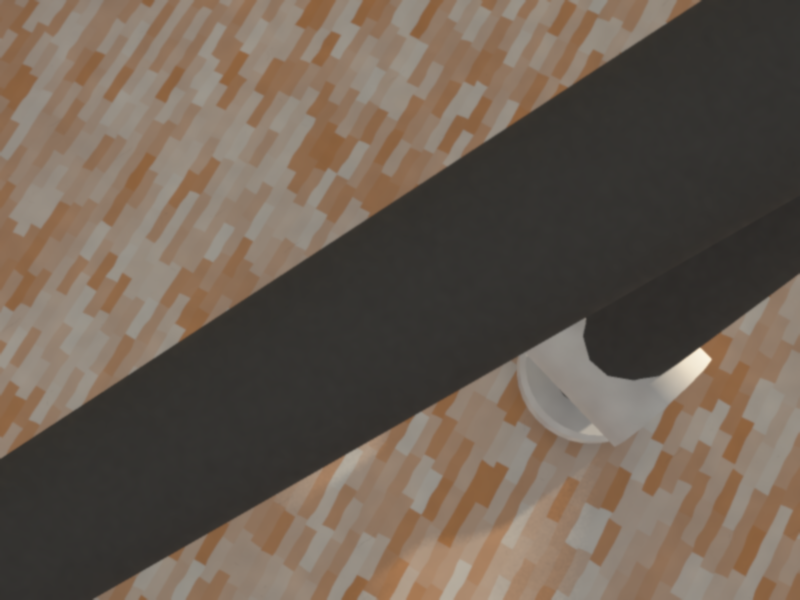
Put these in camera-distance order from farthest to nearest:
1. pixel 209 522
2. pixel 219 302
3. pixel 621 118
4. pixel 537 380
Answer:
1. pixel 219 302
2. pixel 537 380
3. pixel 209 522
4. pixel 621 118

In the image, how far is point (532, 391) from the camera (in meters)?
0.591

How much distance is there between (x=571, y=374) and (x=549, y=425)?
95 mm

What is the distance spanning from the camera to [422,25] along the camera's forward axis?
69.4 centimetres

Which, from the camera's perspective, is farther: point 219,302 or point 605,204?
point 219,302

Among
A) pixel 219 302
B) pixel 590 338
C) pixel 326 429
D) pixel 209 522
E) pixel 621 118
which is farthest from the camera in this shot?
pixel 219 302

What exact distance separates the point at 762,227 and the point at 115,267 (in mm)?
491

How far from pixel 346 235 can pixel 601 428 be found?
11.96 inches

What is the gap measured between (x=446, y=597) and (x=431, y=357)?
0.405 meters

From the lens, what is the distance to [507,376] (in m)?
0.629

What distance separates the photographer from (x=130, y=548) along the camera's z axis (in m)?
0.278

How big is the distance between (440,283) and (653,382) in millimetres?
287

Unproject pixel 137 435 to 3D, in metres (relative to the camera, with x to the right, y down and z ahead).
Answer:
(-0.081, 0.042, 0.265)

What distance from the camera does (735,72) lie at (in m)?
0.214

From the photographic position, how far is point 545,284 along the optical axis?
0.233 m

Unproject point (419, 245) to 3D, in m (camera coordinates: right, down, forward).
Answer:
(0.005, -0.015, 0.239)

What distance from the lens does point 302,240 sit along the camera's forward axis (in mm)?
662

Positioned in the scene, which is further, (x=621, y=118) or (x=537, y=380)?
(x=537, y=380)

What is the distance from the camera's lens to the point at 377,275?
0.794 ft

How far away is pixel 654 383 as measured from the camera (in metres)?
0.485

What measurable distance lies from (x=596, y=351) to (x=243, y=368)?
0.919ft

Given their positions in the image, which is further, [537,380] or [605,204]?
[537,380]

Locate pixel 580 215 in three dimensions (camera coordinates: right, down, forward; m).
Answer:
(0.048, -0.022, 0.225)
